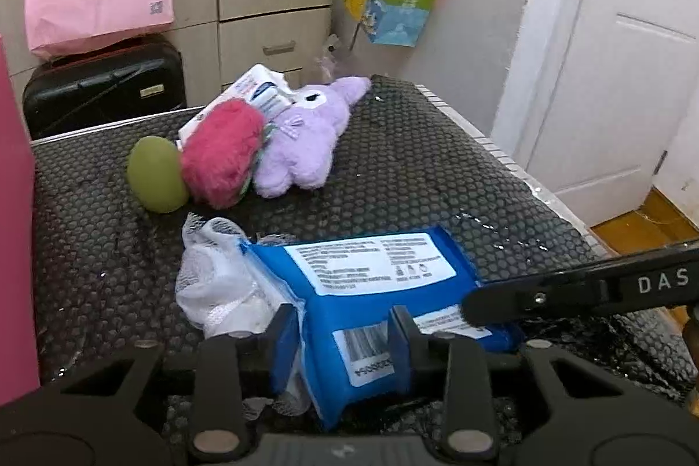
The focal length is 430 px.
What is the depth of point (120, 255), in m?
0.228
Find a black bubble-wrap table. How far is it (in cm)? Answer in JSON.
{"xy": [420, 181], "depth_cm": 30.1}
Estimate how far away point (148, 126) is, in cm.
32.7
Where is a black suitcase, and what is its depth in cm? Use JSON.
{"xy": [103, 89], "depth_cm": 73.6}
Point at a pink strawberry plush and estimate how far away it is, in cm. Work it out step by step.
Pixel: (220, 160)
Edge pixels: (202, 202), (237, 97)
Size in pixels = √((237 − 202)² + (202 − 97)²) = 111 px
Real size ≈ 6.5 cm
Depth = focal length × real size / size in pixels = 430 × 6.5 / 111 = 25.2 cm
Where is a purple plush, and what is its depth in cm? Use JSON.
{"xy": [303, 141], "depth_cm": 26.7}
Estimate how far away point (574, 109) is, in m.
0.855
